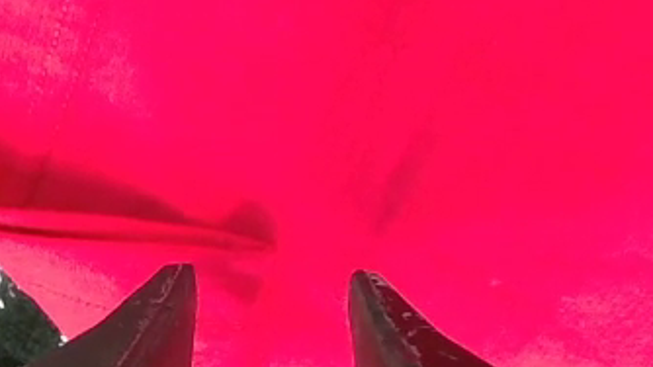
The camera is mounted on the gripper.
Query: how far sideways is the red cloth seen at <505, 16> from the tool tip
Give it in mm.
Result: Right by 41 mm.
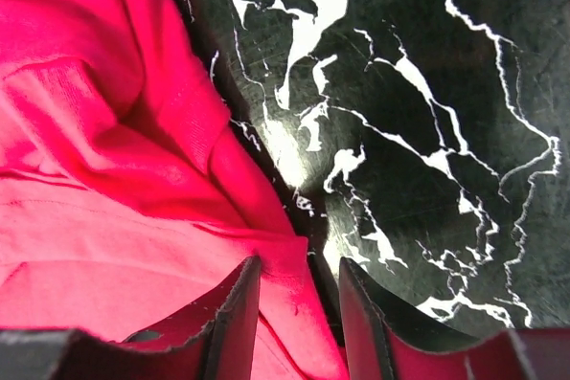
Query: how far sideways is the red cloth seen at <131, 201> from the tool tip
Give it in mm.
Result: Left by 62 mm.
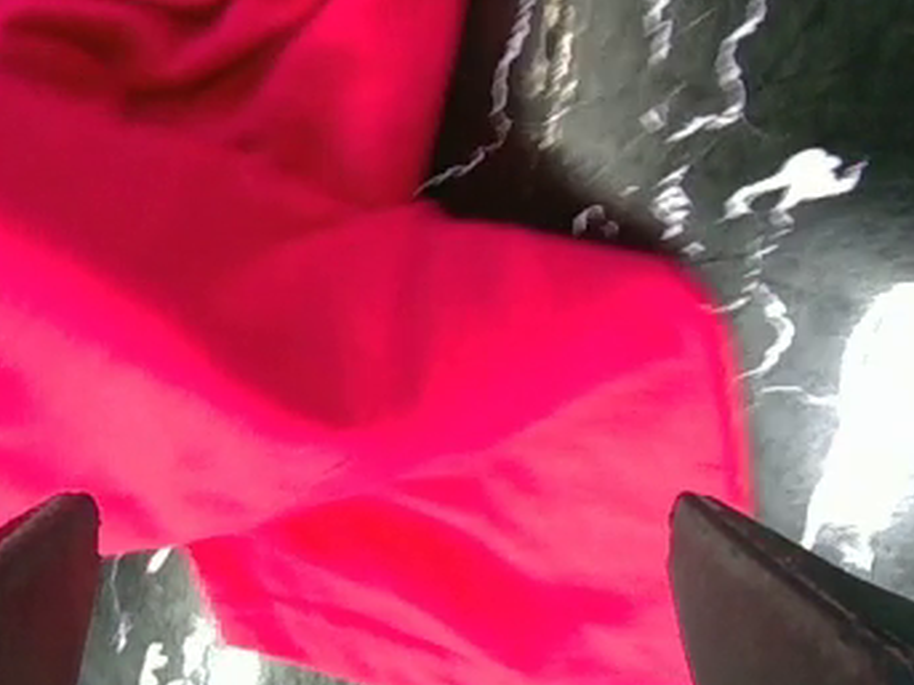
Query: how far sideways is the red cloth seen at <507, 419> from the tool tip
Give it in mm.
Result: Right by 26 mm.
